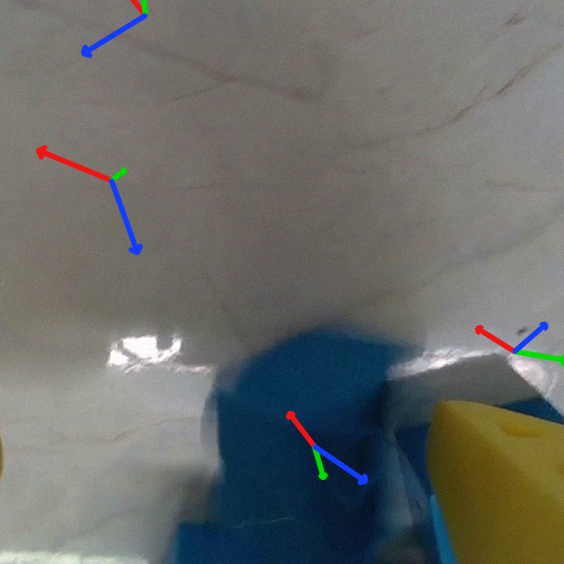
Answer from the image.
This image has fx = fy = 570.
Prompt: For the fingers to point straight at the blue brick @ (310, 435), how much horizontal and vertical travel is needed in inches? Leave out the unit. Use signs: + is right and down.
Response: (+0.8, +0.8)

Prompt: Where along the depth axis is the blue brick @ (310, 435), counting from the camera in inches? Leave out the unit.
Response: 4.6

